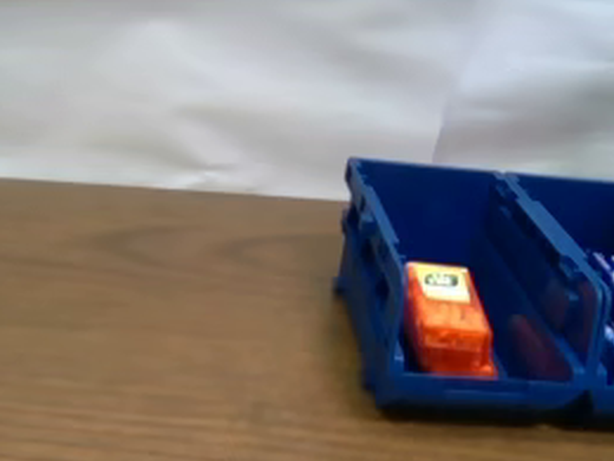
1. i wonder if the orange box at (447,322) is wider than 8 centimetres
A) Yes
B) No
B) No
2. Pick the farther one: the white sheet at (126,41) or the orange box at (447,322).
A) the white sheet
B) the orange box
A) the white sheet
